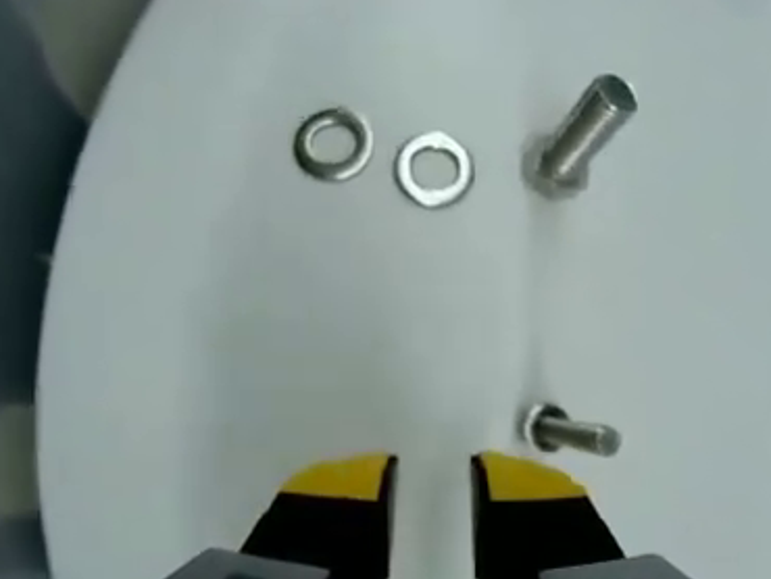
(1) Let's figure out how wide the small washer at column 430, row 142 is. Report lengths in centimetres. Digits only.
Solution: 3.4
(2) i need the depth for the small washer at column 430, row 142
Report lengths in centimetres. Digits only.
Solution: 19.4
